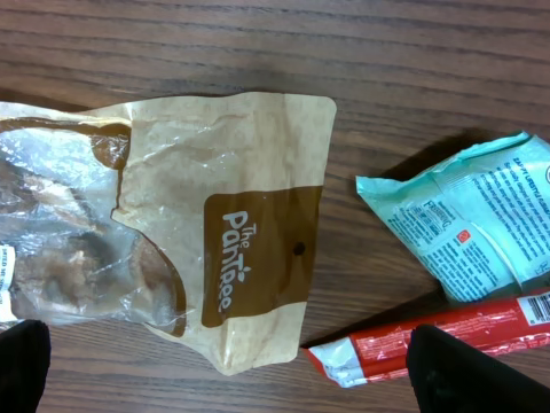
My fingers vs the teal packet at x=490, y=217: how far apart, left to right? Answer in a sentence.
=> The sideways correction needed to align the end effector with the teal packet at x=490, y=217 is 0.113 m to the right.
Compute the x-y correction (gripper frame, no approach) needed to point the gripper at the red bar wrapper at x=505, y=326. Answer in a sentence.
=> Aligning the claw with the red bar wrapper at x=505, y=326 in the tool frame takes 0.131 m to the right and 0.055 m down.
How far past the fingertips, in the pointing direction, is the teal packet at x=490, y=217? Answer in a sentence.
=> Projected onto the approach axis, the distance from the fingertips to the teal packet at x=490, y=217 comes to 0.074 m.
